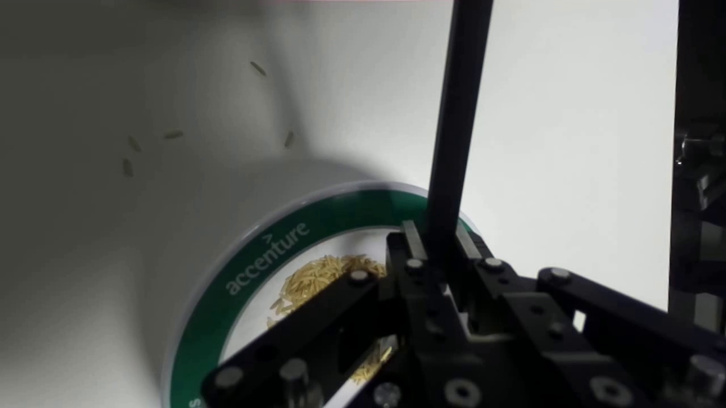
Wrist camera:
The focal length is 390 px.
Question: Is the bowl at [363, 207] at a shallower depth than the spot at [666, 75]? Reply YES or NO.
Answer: YES

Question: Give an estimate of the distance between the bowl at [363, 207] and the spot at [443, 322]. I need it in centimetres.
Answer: 7.6 centimetres

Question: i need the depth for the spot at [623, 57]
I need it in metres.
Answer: 0.279 metres

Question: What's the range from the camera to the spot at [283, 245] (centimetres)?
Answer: 15.0 centimetres

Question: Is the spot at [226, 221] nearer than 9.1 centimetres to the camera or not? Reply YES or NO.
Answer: NO

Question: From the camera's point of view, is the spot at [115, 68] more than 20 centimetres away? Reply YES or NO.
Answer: NO

